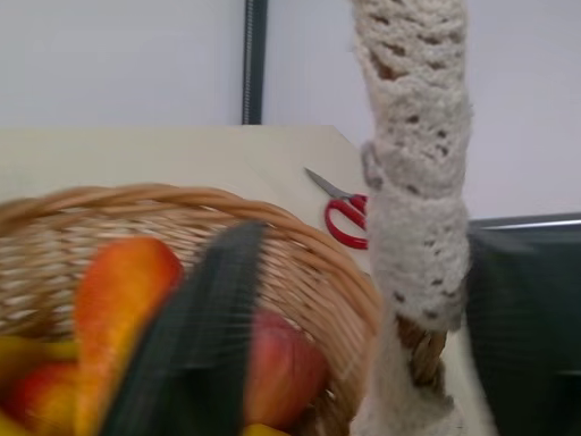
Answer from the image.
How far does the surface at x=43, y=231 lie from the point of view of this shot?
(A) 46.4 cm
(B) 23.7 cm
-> (B) 23.7 cm
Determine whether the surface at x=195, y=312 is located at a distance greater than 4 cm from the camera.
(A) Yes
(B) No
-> (A) Yes
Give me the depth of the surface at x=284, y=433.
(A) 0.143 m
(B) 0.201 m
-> (B) 0.201 m
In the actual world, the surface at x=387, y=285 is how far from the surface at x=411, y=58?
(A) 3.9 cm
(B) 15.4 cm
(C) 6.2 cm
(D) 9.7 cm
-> (A) 3.9 cm
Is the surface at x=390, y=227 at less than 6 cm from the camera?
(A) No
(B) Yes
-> (A) No
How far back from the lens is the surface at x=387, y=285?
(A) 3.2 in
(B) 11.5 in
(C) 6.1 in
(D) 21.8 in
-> (A) 3.2 in
